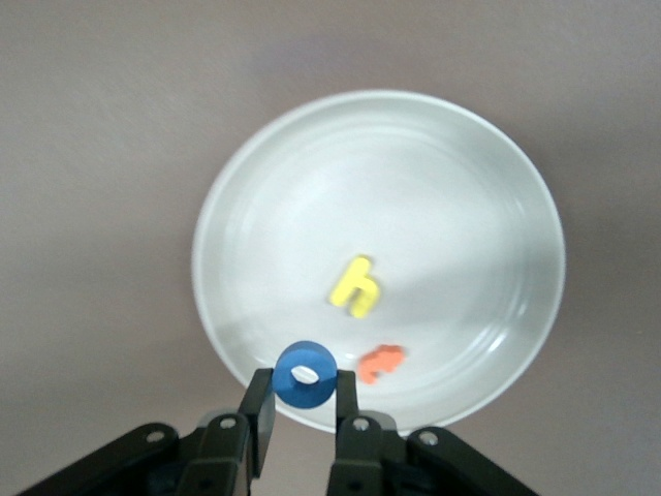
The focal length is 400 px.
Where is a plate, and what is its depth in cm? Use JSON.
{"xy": [398, 183], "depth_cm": 21.9}
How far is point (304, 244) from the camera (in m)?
0.231
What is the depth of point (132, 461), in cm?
10.0
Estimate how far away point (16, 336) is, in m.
0.266
